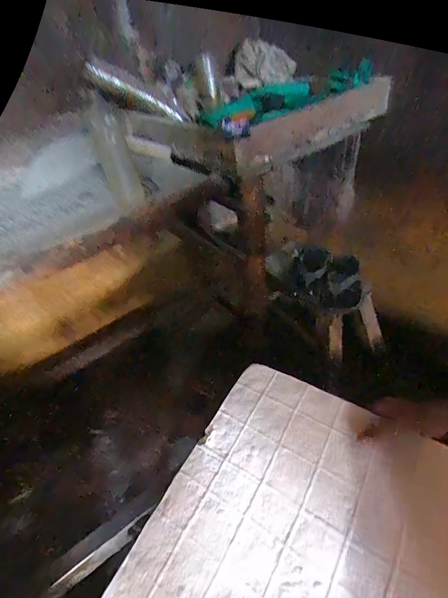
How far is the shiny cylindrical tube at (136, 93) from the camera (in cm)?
89.9
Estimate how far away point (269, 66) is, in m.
0.912
